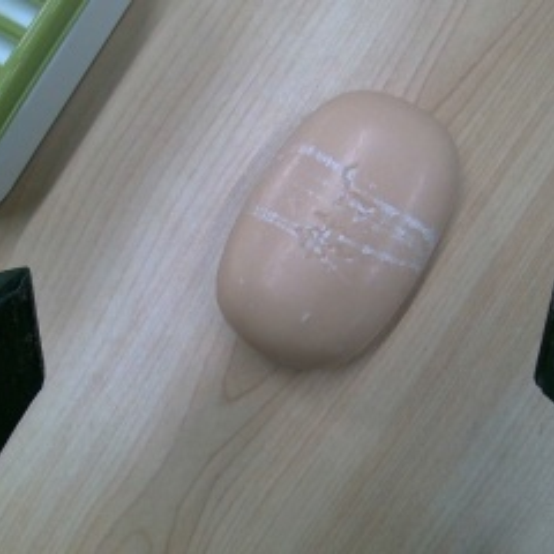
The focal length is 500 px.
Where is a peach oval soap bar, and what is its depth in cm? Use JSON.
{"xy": [342, 220], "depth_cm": 14.8}
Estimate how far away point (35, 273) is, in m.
0.190
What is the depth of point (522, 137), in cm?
17.0
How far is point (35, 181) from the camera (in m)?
0.195
